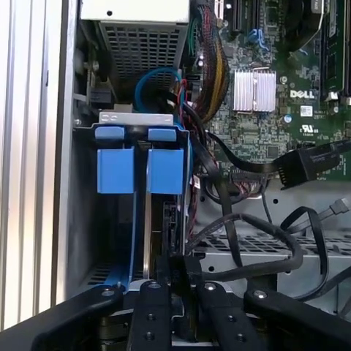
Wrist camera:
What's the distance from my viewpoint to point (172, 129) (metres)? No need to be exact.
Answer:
0.17 meters
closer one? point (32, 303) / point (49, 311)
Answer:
point (49, 311)
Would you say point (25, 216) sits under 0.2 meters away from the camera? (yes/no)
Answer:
no
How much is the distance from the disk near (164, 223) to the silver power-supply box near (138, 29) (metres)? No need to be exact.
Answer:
0.12 meters
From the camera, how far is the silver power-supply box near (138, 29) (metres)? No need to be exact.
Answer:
0.17 meters
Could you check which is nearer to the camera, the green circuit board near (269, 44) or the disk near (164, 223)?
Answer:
the disk
